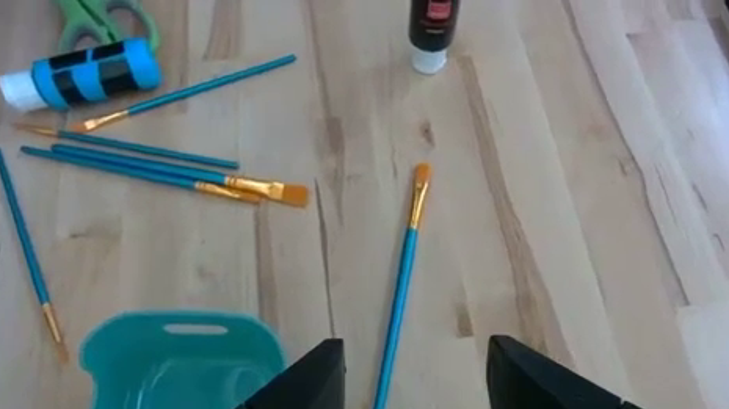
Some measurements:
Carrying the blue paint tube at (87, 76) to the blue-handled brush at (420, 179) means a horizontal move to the right in the frame.
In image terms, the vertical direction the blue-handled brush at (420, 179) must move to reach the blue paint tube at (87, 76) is up.
